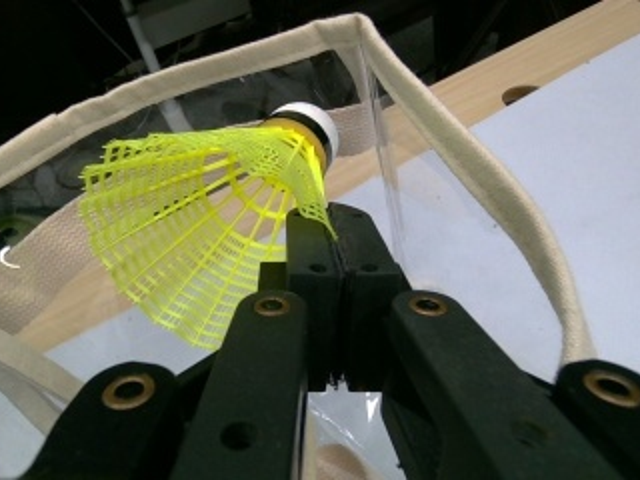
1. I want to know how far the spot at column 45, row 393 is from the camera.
16.5 cm
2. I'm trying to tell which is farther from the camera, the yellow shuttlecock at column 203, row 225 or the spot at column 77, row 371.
the spot at column 77, row 371
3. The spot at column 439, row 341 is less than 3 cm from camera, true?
no
